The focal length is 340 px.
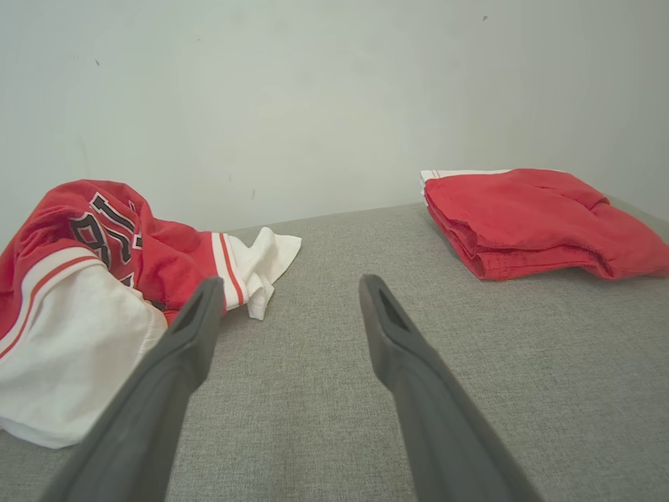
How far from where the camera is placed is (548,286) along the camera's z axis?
263mm

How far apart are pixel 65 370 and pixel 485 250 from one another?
11.80 inches

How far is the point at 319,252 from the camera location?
346 millimetres

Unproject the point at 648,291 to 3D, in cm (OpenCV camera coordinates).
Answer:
(22.3, 2.9, 25.1)

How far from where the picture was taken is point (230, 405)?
19.3 cm

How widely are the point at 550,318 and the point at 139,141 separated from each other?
61.0cm

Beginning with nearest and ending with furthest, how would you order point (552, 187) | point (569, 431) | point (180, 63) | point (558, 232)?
point (569, 431), point (558, 232), point (552, 187), point (180, 63)

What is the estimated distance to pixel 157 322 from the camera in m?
0.203

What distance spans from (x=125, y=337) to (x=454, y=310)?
22.1 centimetres

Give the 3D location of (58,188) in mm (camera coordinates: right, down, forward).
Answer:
(-199, -46, 227)

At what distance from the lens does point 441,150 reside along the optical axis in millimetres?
580

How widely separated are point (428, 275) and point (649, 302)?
0.147m

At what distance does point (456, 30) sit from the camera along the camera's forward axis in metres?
0.510

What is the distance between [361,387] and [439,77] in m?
0.498

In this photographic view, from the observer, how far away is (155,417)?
59 mm

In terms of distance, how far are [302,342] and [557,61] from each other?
572 mm

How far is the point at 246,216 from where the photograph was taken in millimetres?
611

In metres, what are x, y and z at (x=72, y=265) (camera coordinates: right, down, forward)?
(-0.159, 0.008, 0.190)

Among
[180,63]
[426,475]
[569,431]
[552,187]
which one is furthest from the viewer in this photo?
[180,63]

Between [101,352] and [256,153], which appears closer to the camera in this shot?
[101,352]

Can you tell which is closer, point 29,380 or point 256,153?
point 29,380

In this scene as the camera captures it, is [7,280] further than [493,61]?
No

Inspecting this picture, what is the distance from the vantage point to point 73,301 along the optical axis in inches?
7.25
